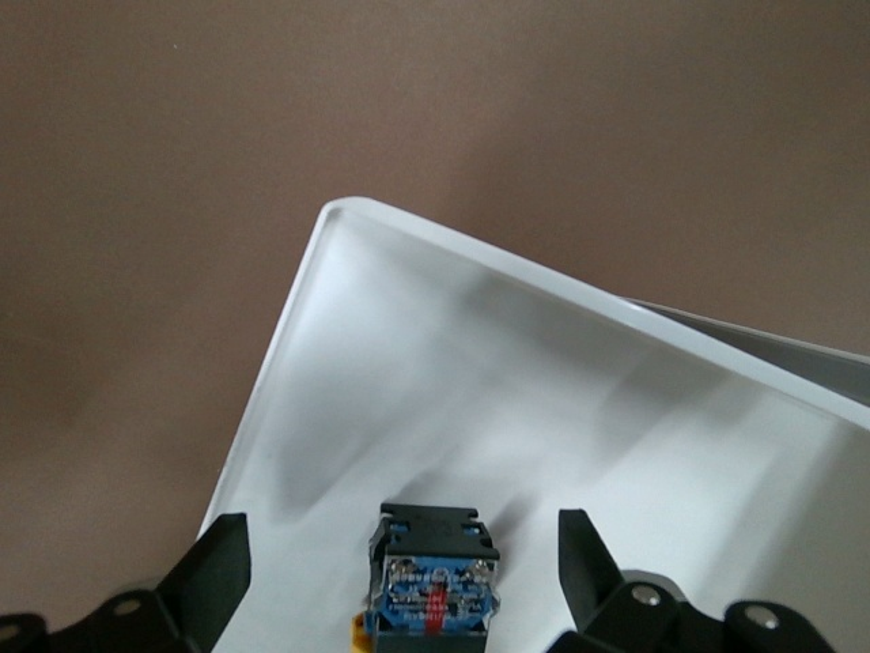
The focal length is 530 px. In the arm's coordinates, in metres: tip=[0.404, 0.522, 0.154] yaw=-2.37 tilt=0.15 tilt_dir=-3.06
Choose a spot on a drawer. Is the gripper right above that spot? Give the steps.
Drawer: at (450, 354)
Where the gripper would land: (403, 520)
Gap right in the image ≈ 0.018 m
Gap up in the image ≈ 0.048 m
Image right, in the arm's axes = (cos(yaw), sin(yaw)) = (cos(-2.37), sin(-2.37)) = (-0.717, -0.697)
Image up, in the arm's axes = (-sin(yaw), cos(yaw)) = (0.697, -0.717)
Move = gap right · image right + gap up · image up = 0.018 · (-0.717, -0.697) + 0.048 · (0.697, -0.717) = (0.021, -0.047) m
Target = tip + move = (0.404, 0.522) + (0.021, -0.047) = (0.425, 0.475) m
Distance to move = √(0.021² + (-0.047)²) = 0.051 m
Lined up (within 0.02 m)? 0.051 ≥ 0.02, so no
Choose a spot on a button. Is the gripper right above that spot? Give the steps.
Button: at (432, 578)
Where the gripper would land: (403, 520)
Gap right in the image ≈ 0.007 m
Gap up in the image ≈ -0.011 m
Image right, in the arm's axes = (cos(yaw), sin(yaw)) = (cos(-2.37), sin(-2.37)) = (-0.717, -0.697)
Image up, in the arm's axes = (-sin(yaw), cos(yaw)) = (0.697, -0.717)
Move = gap right · image right + gap up · image up = 0.007 · (-0.717, -0.697) + (-0.011) · (0.697, -0.717) = (-0.013, 0.003) m
Target = tip + move = (0.404, 0.522) + (-0.013, 0.003) = (0.391, 0.525) m
Distance to move = √((-0.013)² + 0.003²) = 0.013 m
Lined up (within 0.02 m)? 0.013 < 0.02, so yes
